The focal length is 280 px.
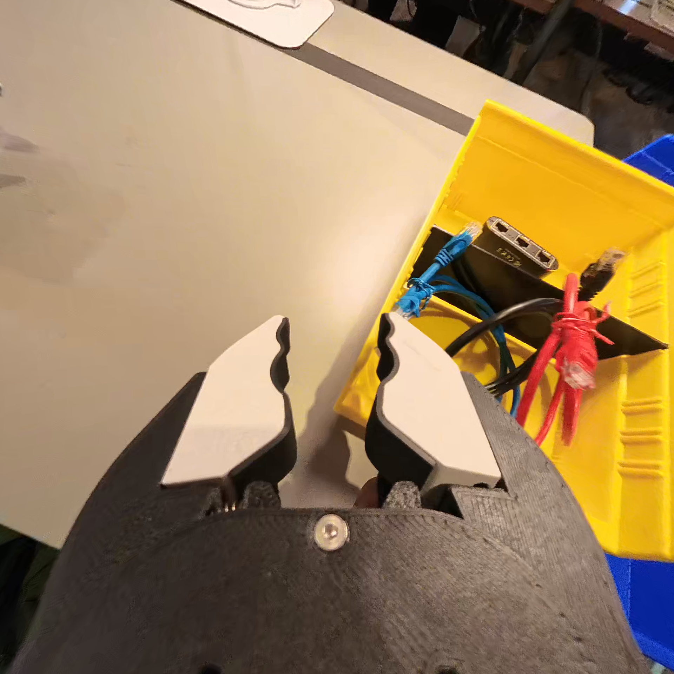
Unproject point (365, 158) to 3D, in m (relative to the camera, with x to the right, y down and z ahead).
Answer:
(0.035, -0.220, 0.349)

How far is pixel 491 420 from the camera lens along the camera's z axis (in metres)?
0.076

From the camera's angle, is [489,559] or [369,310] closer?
[489,559]

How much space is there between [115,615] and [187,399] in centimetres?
4.8

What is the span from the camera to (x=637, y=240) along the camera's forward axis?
0.922 ft

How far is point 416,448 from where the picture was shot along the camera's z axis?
0.068 metres

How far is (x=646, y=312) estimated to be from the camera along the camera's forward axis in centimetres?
23.9

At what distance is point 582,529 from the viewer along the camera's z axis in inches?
2.12

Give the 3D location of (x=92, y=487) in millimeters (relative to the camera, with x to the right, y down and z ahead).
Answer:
(-165, 101, 191)

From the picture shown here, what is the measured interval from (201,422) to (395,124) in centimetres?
45.0

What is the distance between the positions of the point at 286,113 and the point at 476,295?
322mm

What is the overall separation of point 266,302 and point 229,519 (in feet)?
0.730

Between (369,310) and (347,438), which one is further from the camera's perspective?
(369,310)

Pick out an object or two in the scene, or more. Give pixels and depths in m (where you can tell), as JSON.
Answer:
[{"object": "black cord", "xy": [598, 273]}, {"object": "red ethernet cord", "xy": [569, 339]}, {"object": "pale grey table", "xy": [182, 218], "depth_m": 0.275}, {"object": "black divider", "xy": [620, 337], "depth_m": 0.223}, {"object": "black switch", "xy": [510, 262]}, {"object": "yellow bin", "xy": [547, 189], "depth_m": 0.281}]

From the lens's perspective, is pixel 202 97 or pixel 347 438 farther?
pixel 202 97

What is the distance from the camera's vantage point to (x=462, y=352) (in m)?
0.269

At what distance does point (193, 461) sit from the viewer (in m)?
0.065

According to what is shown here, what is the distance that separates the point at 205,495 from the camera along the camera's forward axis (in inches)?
2.34
